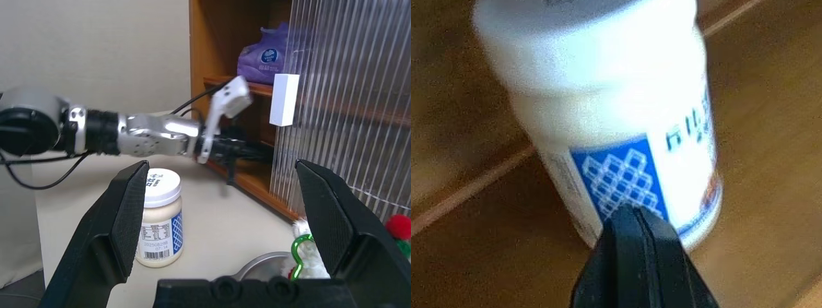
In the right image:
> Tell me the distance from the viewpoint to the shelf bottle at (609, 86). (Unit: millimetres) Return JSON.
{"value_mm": 113}
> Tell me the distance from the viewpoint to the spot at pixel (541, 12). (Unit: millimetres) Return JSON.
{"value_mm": 115}
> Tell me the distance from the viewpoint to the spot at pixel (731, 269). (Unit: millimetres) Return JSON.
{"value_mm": 149}
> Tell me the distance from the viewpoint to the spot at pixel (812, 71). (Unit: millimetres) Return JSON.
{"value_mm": 215}
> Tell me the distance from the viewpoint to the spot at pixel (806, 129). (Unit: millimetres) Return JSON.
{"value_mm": 188}
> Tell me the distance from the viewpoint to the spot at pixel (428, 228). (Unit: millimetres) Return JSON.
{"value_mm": 210}
